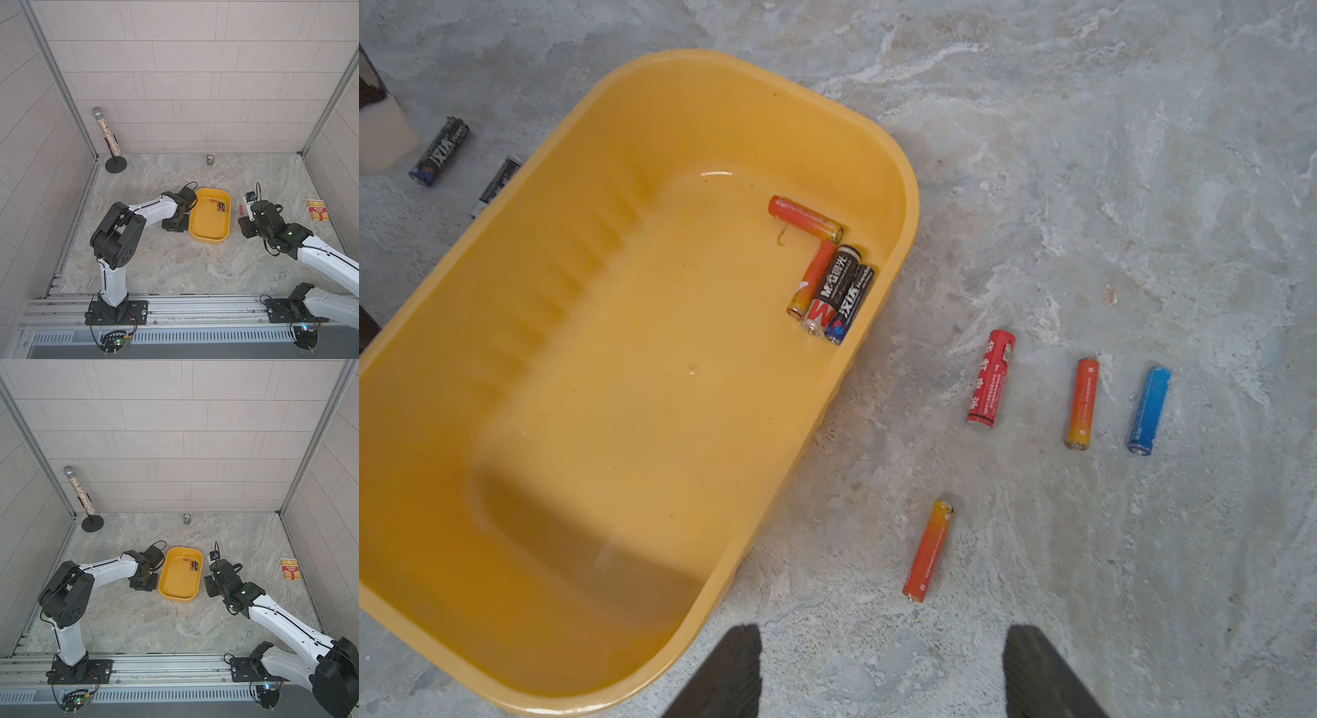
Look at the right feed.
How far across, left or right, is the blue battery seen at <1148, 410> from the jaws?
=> 5.2 inches right or so.
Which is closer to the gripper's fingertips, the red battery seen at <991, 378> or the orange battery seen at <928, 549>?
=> the orange battery
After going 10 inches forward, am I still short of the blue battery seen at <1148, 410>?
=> no
